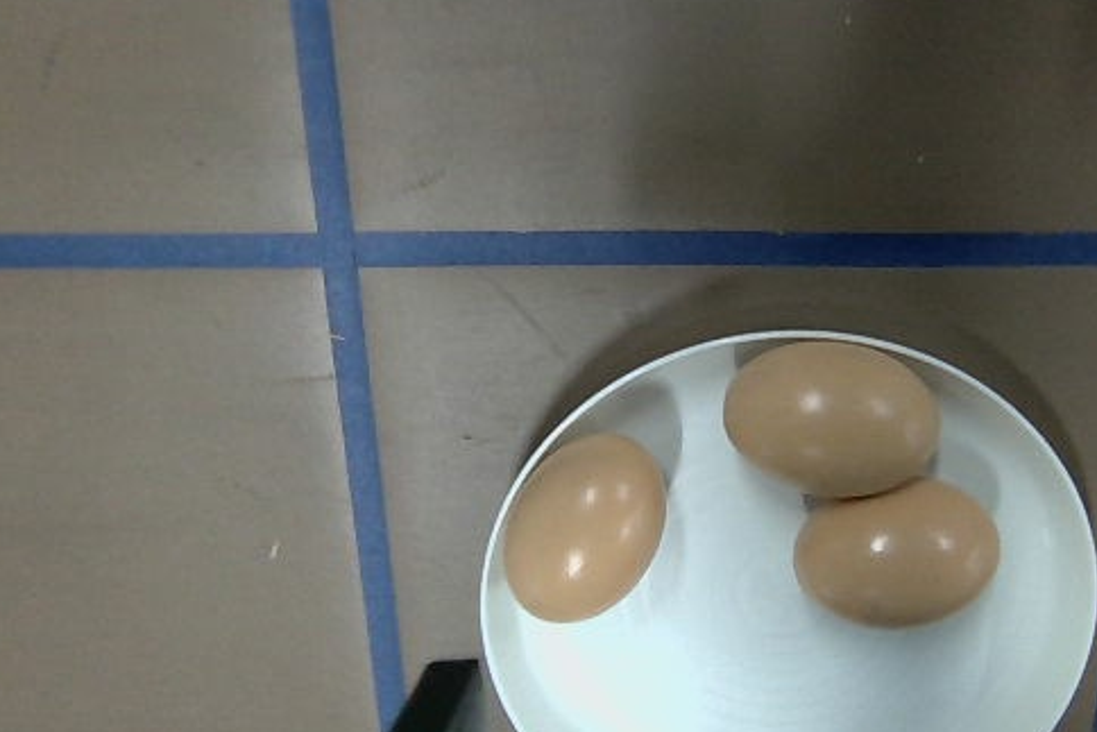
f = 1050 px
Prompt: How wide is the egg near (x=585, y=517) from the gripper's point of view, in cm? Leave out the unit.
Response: 4.0

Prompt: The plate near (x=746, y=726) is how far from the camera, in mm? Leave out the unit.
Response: 349

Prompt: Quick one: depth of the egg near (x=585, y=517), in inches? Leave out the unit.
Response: 11.2

